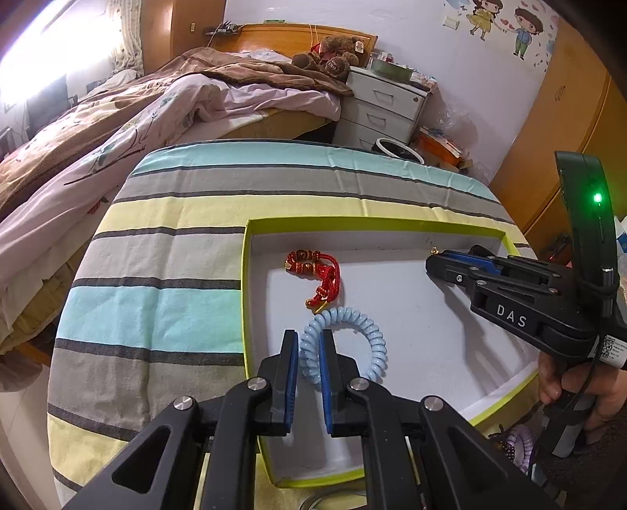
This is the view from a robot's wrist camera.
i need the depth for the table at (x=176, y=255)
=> 0.160 m
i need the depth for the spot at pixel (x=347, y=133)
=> 1.125 m
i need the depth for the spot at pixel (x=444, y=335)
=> 0.158 m
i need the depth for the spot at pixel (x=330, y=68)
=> 0.860 m
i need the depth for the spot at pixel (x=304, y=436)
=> 0.108 m
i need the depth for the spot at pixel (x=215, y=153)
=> 0.247 m
